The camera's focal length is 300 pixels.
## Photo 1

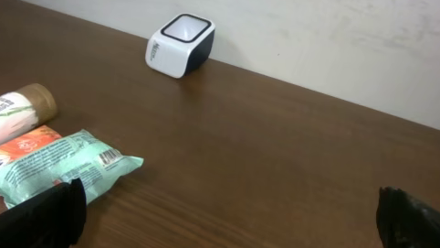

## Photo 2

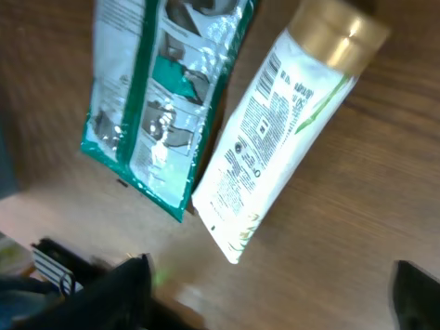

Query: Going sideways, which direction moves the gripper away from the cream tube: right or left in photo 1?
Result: right
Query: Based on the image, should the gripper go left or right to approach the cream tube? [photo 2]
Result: right
